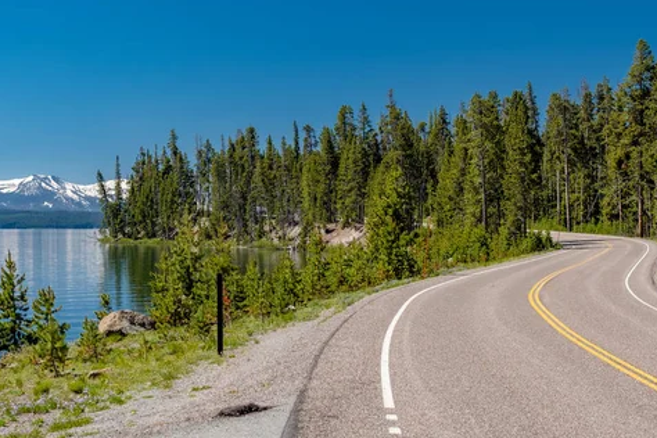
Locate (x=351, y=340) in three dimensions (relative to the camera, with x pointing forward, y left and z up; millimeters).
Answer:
(13730, -522, -2778)

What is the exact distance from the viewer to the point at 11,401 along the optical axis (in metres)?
14.9

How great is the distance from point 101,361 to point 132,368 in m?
5.90

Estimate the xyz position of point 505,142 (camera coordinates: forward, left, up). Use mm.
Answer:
(74745, -21870, 9501)

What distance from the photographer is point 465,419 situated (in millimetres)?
7446

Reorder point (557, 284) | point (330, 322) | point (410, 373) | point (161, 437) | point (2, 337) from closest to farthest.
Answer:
point (161, 437) < point (410, 373) < point (330, 322) < point (557, 284) < point (2, 337)

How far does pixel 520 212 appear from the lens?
63.6m

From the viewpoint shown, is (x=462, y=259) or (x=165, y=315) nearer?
(x=165, y=315)

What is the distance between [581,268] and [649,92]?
41.9 metres

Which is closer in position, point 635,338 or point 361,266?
point 635,338

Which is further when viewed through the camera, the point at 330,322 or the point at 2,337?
the point at 2,337

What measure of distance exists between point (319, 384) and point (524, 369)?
364 centimetres

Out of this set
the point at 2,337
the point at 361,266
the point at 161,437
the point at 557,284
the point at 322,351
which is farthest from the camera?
the point at 361,266

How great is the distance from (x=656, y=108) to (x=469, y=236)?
85.9 feet

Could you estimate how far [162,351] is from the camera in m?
18.6

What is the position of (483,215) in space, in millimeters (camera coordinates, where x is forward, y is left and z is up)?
(61805, -15844, 338)

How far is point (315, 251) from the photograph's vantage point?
42.2m

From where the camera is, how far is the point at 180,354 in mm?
16306

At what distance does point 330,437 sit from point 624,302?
16.5 m

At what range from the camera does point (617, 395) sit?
8.63m

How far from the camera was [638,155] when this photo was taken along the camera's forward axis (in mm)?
66389

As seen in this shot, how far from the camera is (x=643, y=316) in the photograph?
17020 millimetres

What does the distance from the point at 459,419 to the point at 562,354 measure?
525 centimetres
